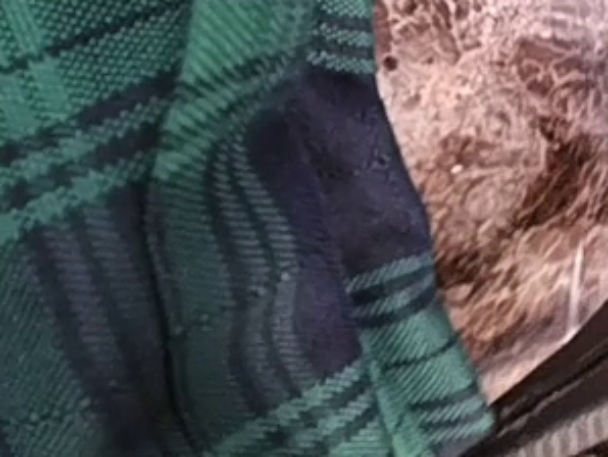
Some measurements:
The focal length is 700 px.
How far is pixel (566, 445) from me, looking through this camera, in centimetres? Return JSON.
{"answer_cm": 12.1}
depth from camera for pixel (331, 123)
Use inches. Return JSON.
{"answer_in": 4.4}
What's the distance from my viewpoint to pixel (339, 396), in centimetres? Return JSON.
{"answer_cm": 9.4}
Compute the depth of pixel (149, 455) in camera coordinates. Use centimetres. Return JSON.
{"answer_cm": 9.2}
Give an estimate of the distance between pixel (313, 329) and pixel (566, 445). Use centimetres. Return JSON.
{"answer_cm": 6.2}
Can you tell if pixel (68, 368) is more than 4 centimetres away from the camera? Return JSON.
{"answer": true}
